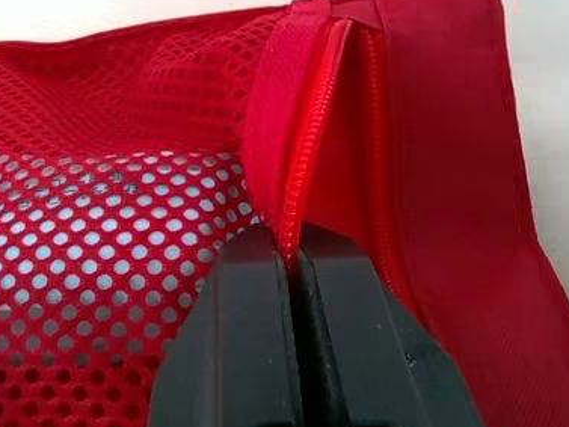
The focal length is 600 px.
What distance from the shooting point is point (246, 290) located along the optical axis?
2.69 inches

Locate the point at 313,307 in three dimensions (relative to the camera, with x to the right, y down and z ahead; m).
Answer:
(0.003, 0.011, 0.069)

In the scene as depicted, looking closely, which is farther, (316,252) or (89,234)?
(89,234)

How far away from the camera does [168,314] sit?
96 millimetres

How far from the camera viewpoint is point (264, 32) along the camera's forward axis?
11.9 centimetres

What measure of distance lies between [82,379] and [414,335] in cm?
5.4

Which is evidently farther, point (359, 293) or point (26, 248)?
point (26, 248)

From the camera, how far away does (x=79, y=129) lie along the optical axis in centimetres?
12.7

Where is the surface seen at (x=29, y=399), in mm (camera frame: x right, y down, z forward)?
(-40, 29, 91)

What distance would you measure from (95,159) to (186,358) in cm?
6.2

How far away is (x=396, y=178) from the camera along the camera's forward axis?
4.66 inches

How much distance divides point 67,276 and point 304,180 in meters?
0.043

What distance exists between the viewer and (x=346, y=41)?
0.388 ft

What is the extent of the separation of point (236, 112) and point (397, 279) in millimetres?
44

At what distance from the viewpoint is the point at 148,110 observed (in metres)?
0.126

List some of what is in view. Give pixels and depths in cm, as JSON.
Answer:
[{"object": "red zipper", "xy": [304, 147], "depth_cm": 9.5}]

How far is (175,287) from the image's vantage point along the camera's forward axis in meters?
0.097

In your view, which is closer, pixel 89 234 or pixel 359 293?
pixel 359 293
